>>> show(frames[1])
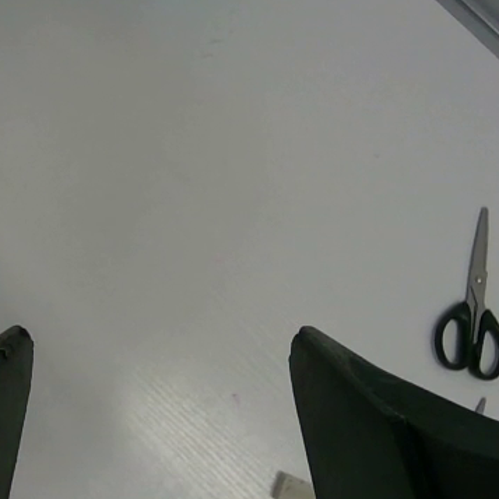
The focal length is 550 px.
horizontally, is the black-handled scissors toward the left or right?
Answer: right
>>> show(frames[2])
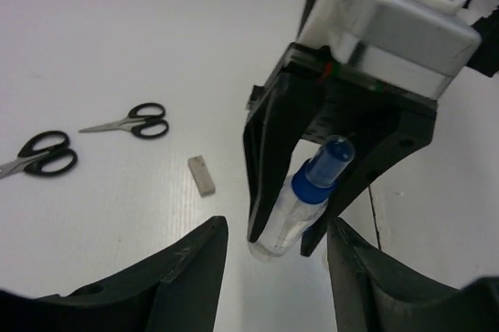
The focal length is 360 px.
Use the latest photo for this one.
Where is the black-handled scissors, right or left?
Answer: left
